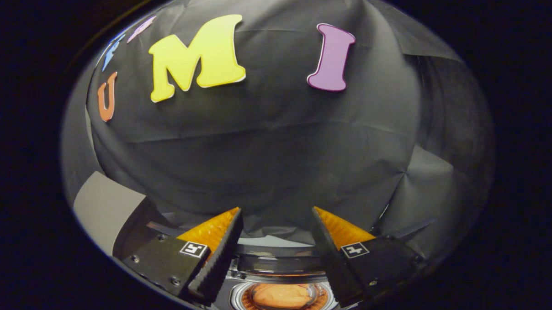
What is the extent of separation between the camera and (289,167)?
0.536 metres

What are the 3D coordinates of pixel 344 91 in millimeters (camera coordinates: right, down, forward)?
(208, -224, 375)

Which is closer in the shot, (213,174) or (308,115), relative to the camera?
(308,115)

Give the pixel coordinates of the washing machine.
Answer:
[280,269]

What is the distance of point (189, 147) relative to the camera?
490 millimetres

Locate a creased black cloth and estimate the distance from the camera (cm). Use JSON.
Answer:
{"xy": [275, 144], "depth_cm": 48.7}

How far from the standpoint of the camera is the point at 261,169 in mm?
541

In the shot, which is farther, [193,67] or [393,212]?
[393,212]

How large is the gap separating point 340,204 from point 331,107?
481 mm

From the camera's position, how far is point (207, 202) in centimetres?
60.6

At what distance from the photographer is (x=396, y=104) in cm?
33.9

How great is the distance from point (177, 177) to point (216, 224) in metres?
0.608

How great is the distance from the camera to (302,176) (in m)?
0.556

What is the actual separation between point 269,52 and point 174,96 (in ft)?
1.155

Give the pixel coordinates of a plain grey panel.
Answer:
[104, 207]

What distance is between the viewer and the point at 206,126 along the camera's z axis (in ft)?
1.467

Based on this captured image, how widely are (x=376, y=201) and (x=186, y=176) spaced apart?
828mm

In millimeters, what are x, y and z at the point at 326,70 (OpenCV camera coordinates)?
(146, -282, 340)

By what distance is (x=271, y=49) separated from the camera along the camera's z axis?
12.20 inches

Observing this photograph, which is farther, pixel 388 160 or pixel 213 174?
pixel 213 174
